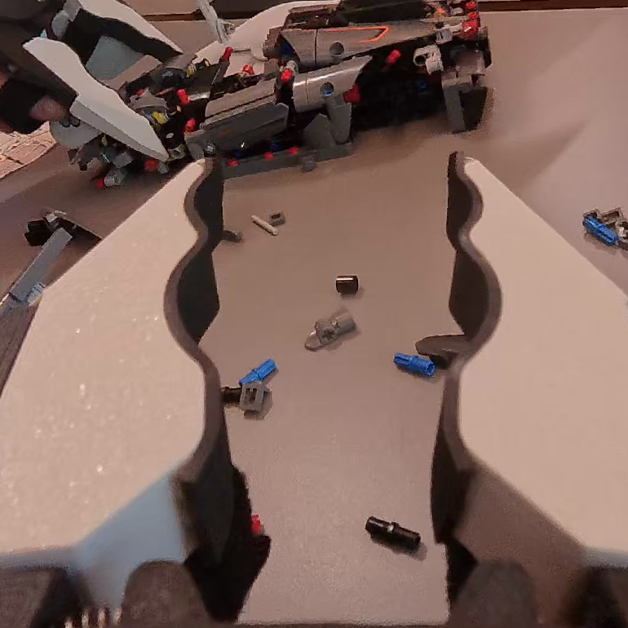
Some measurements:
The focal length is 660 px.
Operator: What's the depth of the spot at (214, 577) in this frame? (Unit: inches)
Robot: I'd say 8.4 in.
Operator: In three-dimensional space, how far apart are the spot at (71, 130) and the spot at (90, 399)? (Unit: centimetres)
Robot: I get 37.7 cm.
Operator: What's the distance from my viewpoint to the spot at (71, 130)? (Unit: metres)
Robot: I'd say 0.410 m.
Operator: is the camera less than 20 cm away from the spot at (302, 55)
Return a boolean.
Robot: false
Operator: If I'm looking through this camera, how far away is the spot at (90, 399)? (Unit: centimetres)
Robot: 8.0 cm or so.
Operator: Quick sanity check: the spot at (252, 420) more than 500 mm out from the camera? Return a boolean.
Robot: false
